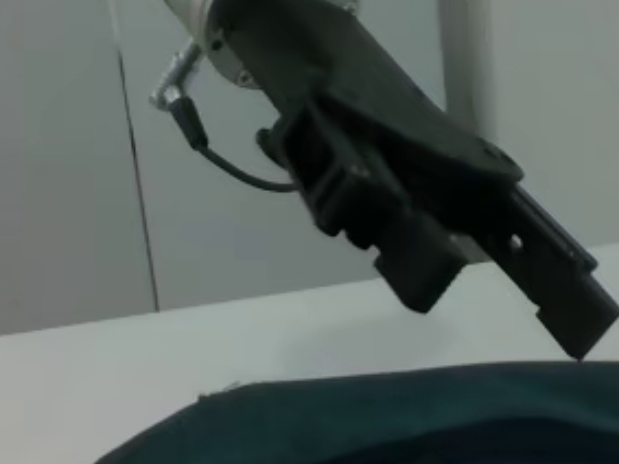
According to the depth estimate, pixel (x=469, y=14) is 1.41 m from the camera.
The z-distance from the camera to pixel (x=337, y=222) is 0.43 m.
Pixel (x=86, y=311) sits 1.53 m from the camera.
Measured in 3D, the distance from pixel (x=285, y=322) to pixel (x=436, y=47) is 0.66 m.
